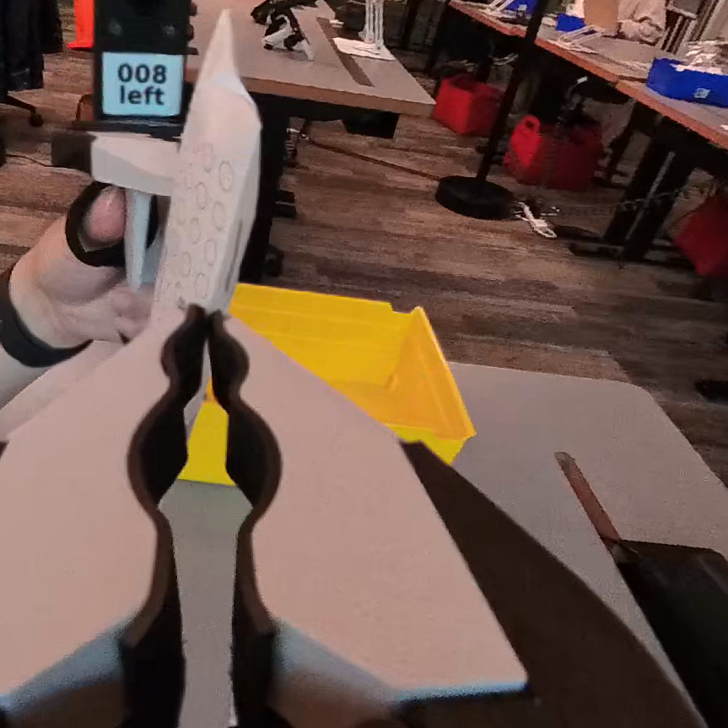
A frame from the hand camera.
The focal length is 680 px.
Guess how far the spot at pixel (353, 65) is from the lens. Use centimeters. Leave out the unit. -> 193.9
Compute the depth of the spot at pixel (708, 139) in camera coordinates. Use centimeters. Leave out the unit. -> 268.2
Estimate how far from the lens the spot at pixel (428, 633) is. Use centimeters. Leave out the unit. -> 7.2
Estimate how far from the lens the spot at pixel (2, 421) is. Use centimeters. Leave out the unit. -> 58.5
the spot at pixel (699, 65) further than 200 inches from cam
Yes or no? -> No.
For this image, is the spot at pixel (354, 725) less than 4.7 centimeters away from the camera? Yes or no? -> No.
